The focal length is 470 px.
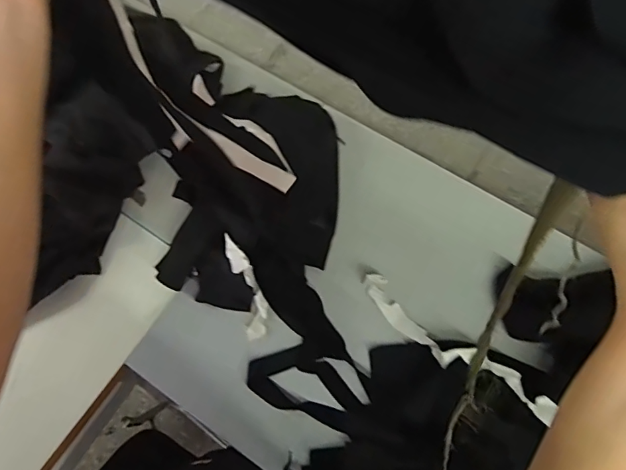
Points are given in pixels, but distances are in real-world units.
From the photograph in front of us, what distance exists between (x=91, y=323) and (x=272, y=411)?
0.330 meters

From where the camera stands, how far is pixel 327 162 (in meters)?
0.816

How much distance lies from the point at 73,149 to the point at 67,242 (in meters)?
0.155

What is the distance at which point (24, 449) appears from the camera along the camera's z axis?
0.663m

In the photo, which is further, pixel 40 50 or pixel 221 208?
pixel 221 208

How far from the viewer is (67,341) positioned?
730 mm

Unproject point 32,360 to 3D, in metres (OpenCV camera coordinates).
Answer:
(-0.449, 0.201, 0.709)

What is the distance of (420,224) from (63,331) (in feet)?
1.995

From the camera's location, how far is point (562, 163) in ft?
0.545

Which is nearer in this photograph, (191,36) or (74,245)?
(74,245)

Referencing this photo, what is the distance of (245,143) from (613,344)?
0.650 m

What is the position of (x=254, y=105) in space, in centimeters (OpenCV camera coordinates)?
(-10.8, -23.7, 84.9)

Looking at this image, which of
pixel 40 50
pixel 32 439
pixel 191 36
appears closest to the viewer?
pixel 40 50

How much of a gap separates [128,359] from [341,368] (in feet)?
1.123

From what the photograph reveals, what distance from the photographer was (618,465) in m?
0.187

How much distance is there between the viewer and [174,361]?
0.734 metres

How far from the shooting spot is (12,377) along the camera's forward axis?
0.692 metres

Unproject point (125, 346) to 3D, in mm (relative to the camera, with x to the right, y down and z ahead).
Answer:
(-308, 183, 741)

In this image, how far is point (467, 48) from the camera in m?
0.157

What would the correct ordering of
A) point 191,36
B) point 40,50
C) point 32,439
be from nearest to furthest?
1. point 40,50
2. point 32,439
3. point 191,36

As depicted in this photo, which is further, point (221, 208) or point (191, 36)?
point (191, 36)

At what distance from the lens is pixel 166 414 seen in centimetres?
134.5

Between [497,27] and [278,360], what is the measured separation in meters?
0.650
